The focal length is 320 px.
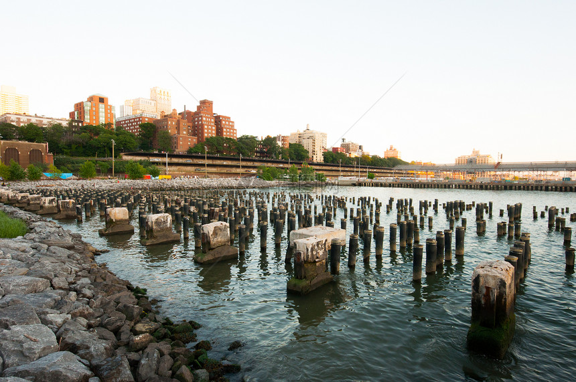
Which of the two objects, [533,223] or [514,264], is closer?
[514,264]

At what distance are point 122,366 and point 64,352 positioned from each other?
1.00 metres

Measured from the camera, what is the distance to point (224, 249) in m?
14.7

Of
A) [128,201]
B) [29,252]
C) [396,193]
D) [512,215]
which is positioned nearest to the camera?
[29,252]

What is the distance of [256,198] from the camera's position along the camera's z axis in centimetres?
4391

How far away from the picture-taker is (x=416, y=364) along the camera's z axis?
687cm

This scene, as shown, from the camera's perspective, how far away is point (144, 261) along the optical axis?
565 inches

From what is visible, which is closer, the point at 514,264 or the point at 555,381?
the point at 555,381

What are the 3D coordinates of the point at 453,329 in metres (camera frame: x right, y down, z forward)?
(4.31, 3.61, 8.27)

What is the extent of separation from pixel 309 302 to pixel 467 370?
4629mm

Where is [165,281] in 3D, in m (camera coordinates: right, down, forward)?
(-4.54, 3.36, 11.74)

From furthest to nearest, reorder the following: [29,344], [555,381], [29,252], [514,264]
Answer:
[29,252] → [514,264] → [555,381] → [29,344]

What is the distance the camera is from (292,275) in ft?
41.4

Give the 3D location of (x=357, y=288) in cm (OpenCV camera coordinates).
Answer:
(248, 346, 1126)

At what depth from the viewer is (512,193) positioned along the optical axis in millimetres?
64000

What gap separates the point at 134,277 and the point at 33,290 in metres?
4.44

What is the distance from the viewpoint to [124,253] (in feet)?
51.4

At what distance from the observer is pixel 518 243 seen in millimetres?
10508

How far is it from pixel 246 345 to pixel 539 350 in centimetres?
677

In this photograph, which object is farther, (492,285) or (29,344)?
(492,285)

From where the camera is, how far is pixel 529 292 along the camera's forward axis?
35.9 ft

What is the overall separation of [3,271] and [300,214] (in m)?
17.7

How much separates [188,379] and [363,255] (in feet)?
35.1
